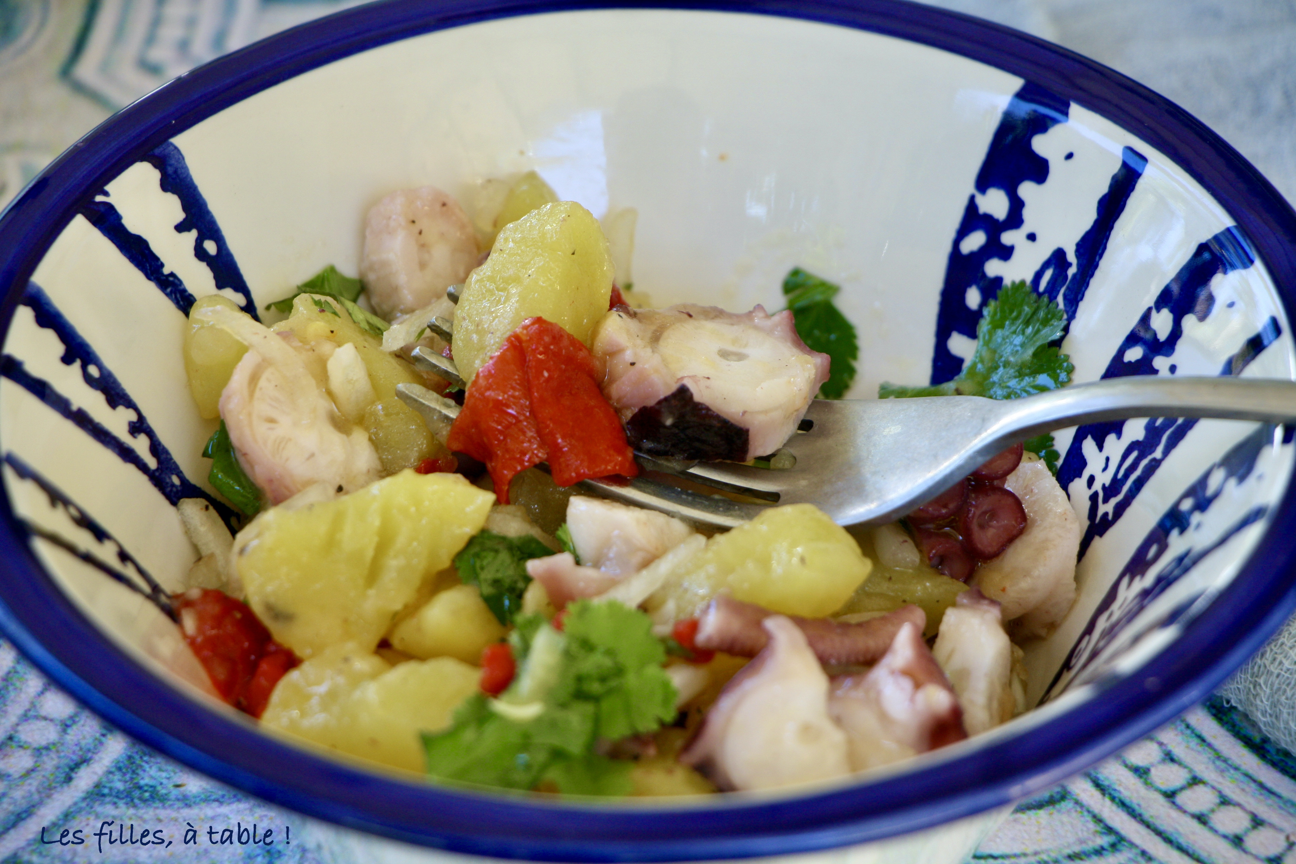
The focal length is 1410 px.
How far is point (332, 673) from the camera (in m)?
0.18
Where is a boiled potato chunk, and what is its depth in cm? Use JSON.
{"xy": [354, 556], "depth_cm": 19.3}
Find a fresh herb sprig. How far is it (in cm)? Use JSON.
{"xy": [564, 709], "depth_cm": 16.9}
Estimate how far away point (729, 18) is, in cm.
26.1
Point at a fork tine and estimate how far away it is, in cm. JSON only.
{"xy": [708, 478], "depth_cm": 22.5}
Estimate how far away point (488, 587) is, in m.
0.20
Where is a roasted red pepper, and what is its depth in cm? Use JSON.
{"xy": [541, 412], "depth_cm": 21.3}
